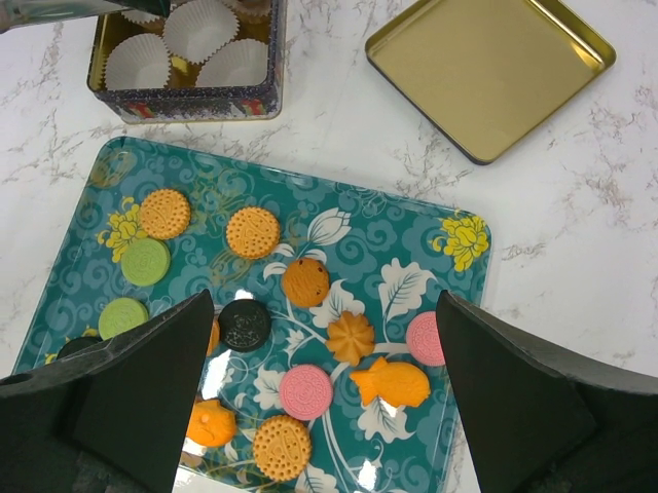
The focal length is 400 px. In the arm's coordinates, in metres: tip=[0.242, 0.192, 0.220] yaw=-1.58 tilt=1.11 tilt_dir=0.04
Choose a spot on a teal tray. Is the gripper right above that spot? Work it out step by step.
Teal tray: pixel (392, 251)
Spot straight below the gripper: (346, 326)
Error right in the image ≈ 0.041 m
Error up in the image ≈ 0.065 m
Image right, in the arm's axes = (cos(yaw), sin(yaw)) = (cos(-1.58), sin(-1.58)) = (-0.009, -1.000)
Image up, in the arm's axes = (-sin(yaw), cos(yaw)) = (1.000, -0.009)
Move = error right × image right + error up × image up = 0.041 × (-0.009, -1.000) + 0.065 × (1.000, -0.009) = (0.065, -0.042) m
Goal = tip + move = (0.242, 0.192) + (0.065, -0.042) = (0.307, 0.150) m
Distance to move = √(0.065² + (-0.042)²) = 0.077 m
Lined up (within 0.02 m)? 0.077 ≥ 0.02, so no
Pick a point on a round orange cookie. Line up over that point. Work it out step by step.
Round orange cookie: pixel (304, 282)
Spot straight below the gripper: (346, 326)
Error right in the image ≈ -0.034 m
Error up in the image ≈ 0.038 m
Image right, in the arm's axes = (cos(yaw), sin(yaw)) = (cos(-1.58), sin(-1.58)) = (-0.009, -1.000)
Image up, in the arm's axes = (-sin(yaw), cos(yaw)) = (1.000, -0.009)
Move = error right × image right + error up × image up = -0.034 × (-0.009, -1.000) + 0.038 × (1.000, -0.009) = (0.038, 0.034) m
Goal = tip + move = (0.242, 0.192) + (0.038, 0.034) = (0.280, 0.226) m
Distance to move = √(0.038² + 0.034²) = 0.051 m
Lined up already (within 0.02 m)? 0.051 ≥ 0.02, so no
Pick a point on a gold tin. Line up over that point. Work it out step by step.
Gold tin: pixel (487, 67)
Spot straight below the gripper: (346, 326)
Error right in the image ≈ 0.144 m
Error up in the image ≈ 0.247 m
Image right, in the arm's axes = (cos(yaw), sin(yaw)) = (cos(-1.58), sin(-1.58)) = (-0.009, -1.000)
Image up, in the arm's axes = (-sin(yaw), cos(yaw)) = (1.000, -0.009)
Move = error right × image right + error up × image up = 0.144 × (-0.009, -1.000) + 0.247 × (1.000, -0.009) = (0.246, -0.146) m
Goal = tip + move = (0.242, 0.192) + (0.246, -0.146) = (0.488, 0.046) m
Distance to move = √(0.246² + (-0.146)²) = 0.286 m
Lined up already (within 0.02 m)? 0.286 ≥ 0.02, so no
